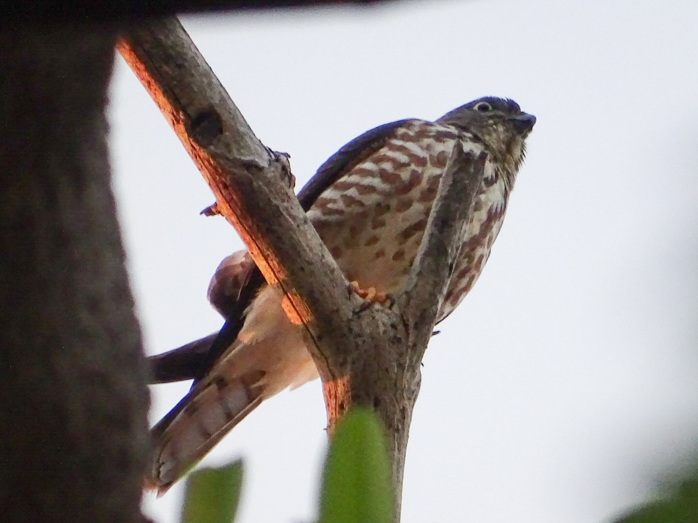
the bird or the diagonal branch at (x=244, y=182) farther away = The bird
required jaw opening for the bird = 12 centimetres
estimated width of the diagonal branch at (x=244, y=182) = 4 centimetres
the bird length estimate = 34 centimetres
